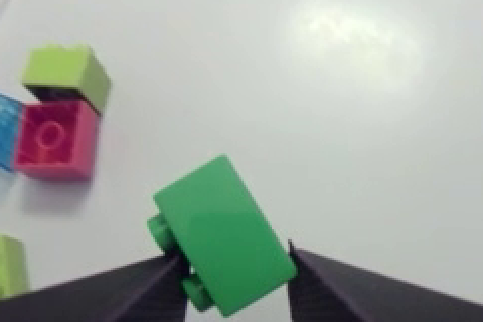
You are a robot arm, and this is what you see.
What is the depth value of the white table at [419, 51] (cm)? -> 21.3 centimeters
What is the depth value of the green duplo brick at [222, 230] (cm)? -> 9.1 centimeters
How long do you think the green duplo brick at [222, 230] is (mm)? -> 30 millimeters
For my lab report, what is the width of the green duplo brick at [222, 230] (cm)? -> 1.8 centimeters
